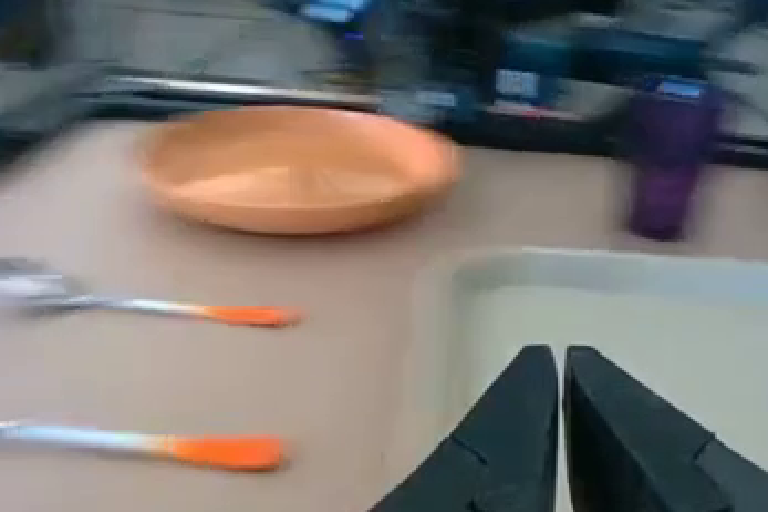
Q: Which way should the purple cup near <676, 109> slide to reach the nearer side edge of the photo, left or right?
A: Right
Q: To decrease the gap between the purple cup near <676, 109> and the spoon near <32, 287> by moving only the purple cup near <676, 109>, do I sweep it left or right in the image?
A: Left
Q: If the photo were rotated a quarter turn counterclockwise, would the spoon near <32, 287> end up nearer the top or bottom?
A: Bottom
